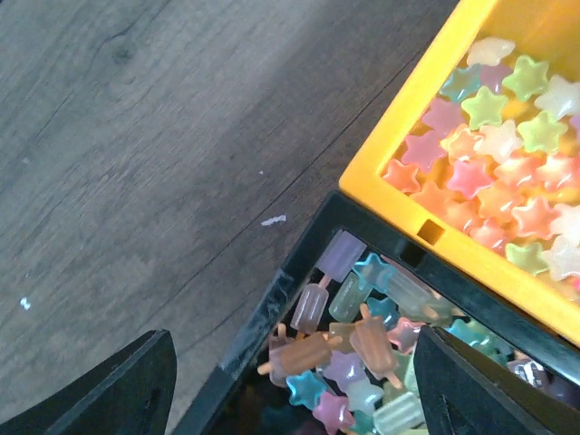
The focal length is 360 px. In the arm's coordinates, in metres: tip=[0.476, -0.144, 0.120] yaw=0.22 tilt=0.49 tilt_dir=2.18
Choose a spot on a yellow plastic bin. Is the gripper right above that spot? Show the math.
Yellow plastic bin: pixel (542, 27)
Where the gripper would land: (332, 286)
Offset right in the image ~ 0.097 m
Offset up in the image ~ 0.121 m
Image right, in the arm's axes = (cos(yaw), sin(yaw)) = (cos(0.22), sin(0.22)) = (0.976, 0.218)
Image up, in the arm's axes = (-sin(yaw), cos(yaw)) = (-0.218, 0.976)
Move = offset right * image right + offset up * image up = 0.097 * (0.976, 0.218) + 0.121 * (-0.218, 0.976) = (0.068, 0.139) m
Target = tip + move = (0.476, -0.144) + (0.068, 0.139) = (0.544, -0.005) m
Length of the move = sqrt(0.068**2 + 0.139**2) = 0.155 m
Lined up (within 0.02 m)? 0.155 >= 0.02, so no
